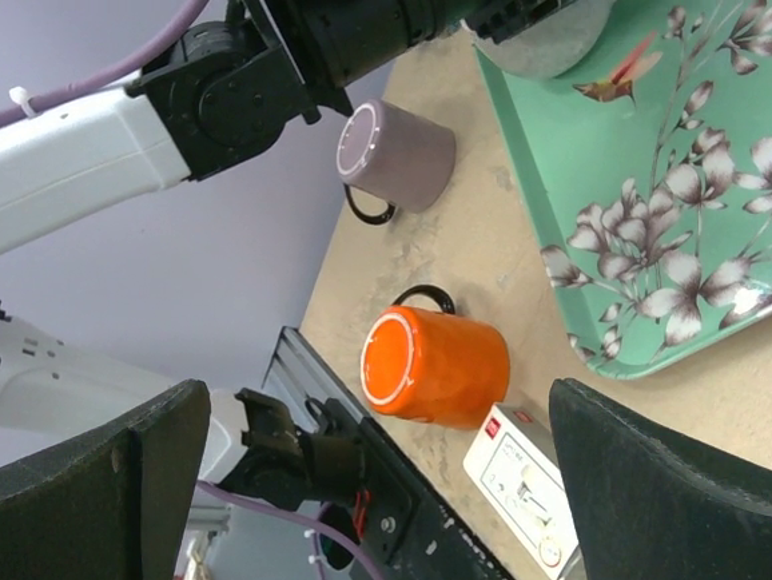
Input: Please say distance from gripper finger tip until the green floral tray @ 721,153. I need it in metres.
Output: Around 0.288 metres, I'd say.
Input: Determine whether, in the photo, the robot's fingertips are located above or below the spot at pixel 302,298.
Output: The robot's fingertips appear below the spot at pixel 302,298 in the photo.
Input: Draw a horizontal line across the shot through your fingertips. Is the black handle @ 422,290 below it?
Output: No.
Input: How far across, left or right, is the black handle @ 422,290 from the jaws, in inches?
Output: It comes to 1.3 inches right.
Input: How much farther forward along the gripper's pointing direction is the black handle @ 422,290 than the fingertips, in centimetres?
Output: Something like 25.7 centimetres.
